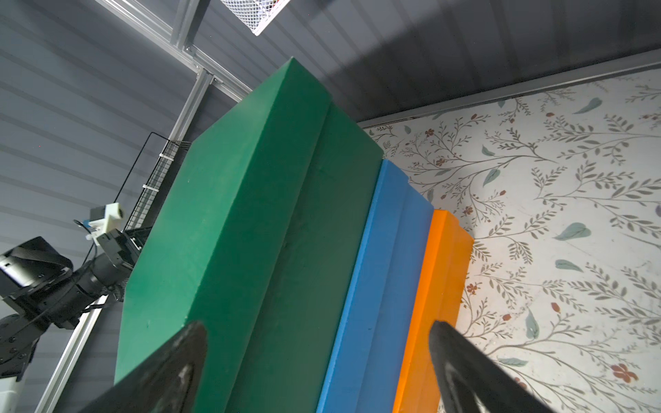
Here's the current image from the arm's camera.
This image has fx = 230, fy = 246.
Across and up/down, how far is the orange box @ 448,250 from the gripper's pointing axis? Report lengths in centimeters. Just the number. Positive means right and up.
[16, -9]
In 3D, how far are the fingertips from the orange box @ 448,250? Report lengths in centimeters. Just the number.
26
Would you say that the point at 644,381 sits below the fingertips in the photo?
yes
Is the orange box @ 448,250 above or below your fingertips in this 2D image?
above
